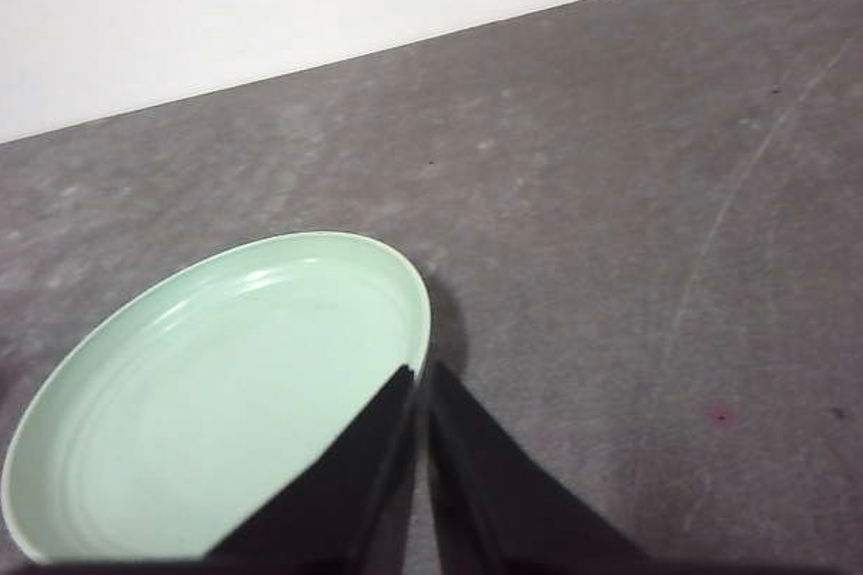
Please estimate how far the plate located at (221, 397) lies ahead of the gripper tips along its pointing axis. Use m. around 0.159 meters
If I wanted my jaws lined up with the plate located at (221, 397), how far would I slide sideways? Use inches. left 3.8 inches
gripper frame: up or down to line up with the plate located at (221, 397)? down
